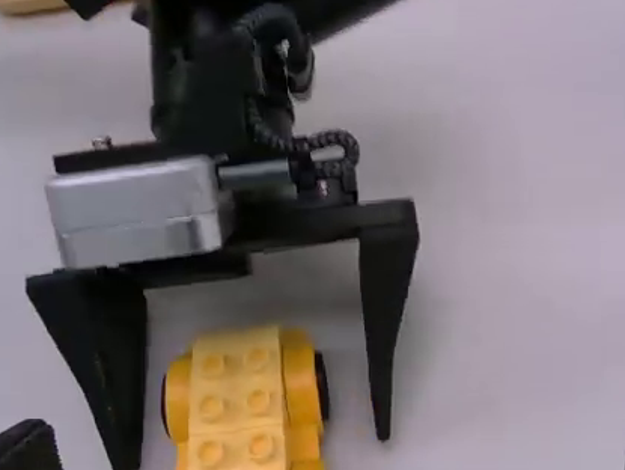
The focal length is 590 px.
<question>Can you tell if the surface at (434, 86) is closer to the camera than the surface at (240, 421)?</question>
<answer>No.</answer>
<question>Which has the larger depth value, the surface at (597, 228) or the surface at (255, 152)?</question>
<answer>The surface at (597, 228).</answer>
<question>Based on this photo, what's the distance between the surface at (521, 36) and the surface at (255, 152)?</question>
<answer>29.5 cm.</answer>
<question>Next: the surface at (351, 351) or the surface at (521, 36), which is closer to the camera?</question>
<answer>The surface at (351, 351).</answer>
